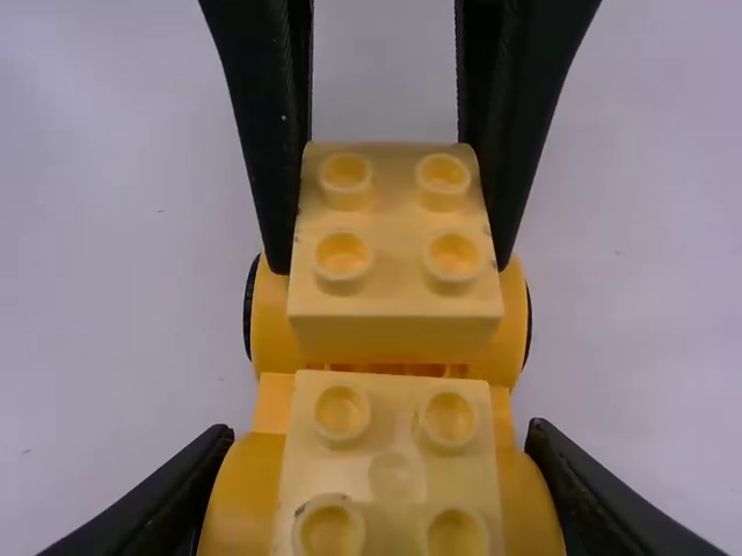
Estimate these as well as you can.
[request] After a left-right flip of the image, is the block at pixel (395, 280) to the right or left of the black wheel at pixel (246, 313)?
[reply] left
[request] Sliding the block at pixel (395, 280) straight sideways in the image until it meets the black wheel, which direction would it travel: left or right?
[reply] left
